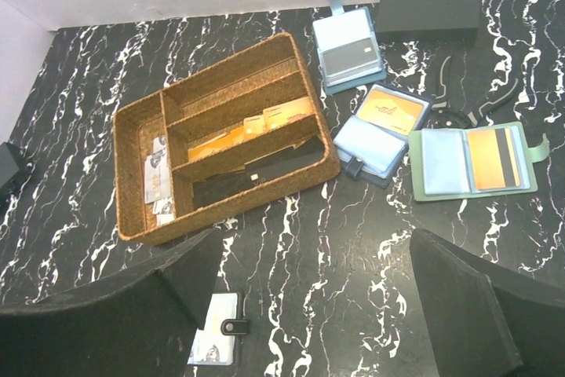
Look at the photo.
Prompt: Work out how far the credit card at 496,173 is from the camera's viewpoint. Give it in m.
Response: 0.457 m

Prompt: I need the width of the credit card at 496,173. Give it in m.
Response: 0.056 m

